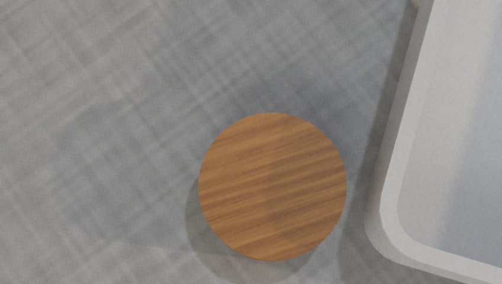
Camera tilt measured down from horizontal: 80 degrees
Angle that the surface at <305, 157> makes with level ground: 0 degrees
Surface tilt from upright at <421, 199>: 90 degrees
